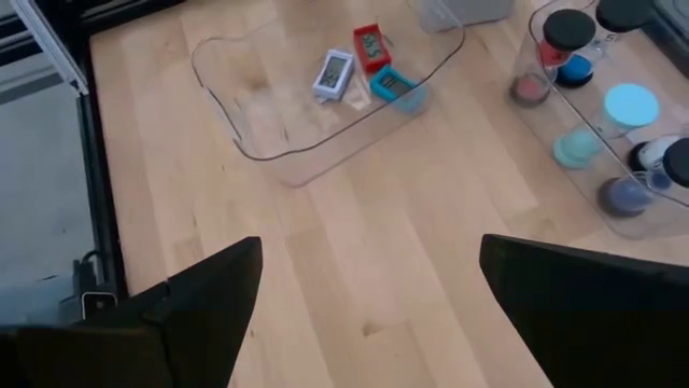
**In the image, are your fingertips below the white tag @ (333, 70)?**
yes

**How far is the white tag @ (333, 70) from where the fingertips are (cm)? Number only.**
38.6

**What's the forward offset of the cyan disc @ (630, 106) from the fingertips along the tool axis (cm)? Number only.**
22.3

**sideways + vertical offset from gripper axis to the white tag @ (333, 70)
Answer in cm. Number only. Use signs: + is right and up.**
(-2.5, 4.4)

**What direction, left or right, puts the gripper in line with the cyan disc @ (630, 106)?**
right

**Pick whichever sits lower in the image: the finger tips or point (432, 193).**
the finger tips

